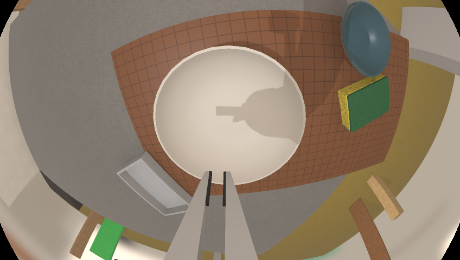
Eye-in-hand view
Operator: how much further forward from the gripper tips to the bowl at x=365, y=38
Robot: Around 8.7 cm.
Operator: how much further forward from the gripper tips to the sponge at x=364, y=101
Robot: Around 5.9 cm.
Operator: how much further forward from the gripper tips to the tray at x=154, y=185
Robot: Around 10.2 cm.
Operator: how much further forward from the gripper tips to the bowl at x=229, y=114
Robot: Around 9.5 cm.
